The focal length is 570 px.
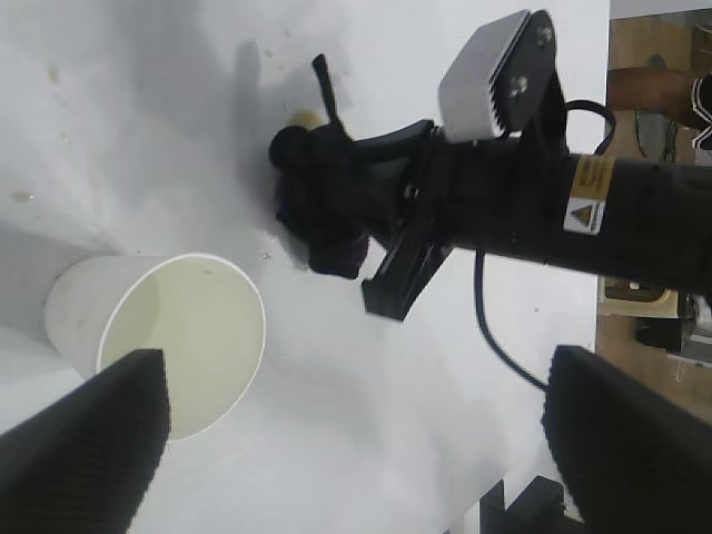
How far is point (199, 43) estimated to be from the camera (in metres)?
0.284

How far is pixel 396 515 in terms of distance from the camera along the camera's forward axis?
0.467 meters

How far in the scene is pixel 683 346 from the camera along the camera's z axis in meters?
3.477

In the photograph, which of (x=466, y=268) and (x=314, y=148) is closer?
(x=314, y=148)

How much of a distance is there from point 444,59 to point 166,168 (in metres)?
0.245

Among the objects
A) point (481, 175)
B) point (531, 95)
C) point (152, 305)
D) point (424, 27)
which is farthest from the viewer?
point (424, 27)

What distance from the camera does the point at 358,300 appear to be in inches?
15.64

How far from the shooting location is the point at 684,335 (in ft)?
11.419

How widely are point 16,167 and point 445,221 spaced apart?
0.593ft

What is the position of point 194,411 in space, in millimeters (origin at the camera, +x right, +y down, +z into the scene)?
(-68, 65, 233)

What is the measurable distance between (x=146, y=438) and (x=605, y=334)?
3.019 m

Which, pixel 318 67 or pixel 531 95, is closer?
pixel 531 95

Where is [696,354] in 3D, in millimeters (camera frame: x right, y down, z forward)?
(2023, 630, 3498)

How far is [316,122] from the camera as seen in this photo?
1.140 ft

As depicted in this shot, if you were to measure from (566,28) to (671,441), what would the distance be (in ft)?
1.923

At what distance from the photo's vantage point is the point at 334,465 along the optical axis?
401 millimetres

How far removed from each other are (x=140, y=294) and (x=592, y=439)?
0.753 ft

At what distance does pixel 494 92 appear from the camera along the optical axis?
0.207 m

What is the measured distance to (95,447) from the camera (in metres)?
0.092

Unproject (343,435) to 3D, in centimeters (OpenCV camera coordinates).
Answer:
(-1.4, 13.0, 40.4)

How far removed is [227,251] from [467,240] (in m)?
0.131

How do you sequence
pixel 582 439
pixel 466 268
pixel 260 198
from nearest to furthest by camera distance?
pixel 582 439
pixel 260 198
pixel 466 268

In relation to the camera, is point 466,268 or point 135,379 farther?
point 466,268
